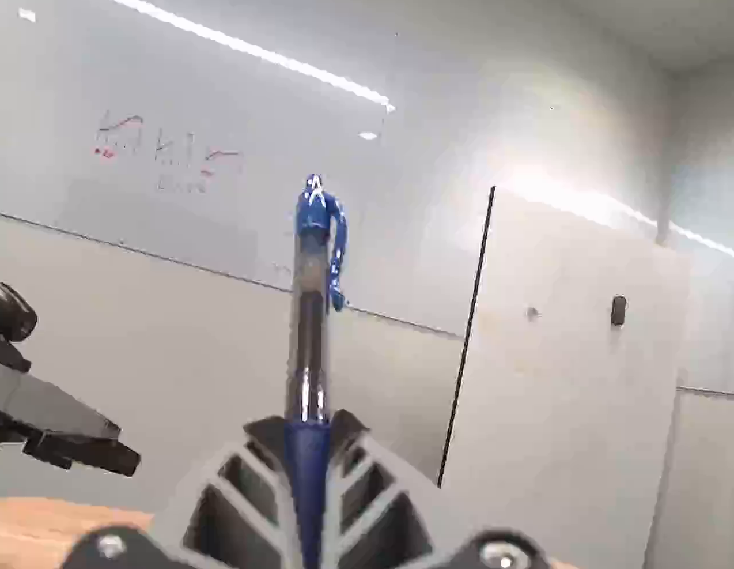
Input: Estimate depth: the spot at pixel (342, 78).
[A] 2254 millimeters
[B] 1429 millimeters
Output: A
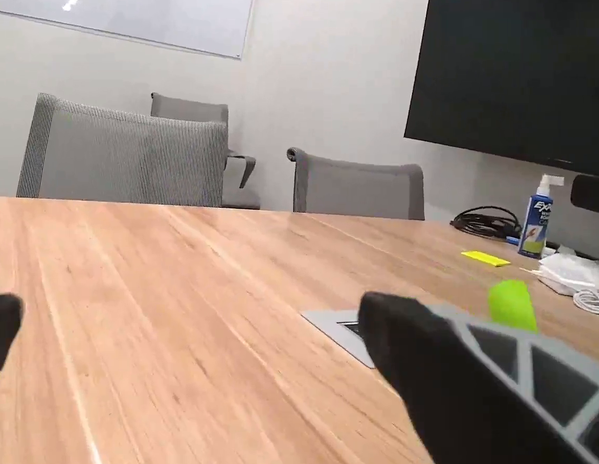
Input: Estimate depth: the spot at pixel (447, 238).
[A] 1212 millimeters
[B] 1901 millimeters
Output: A
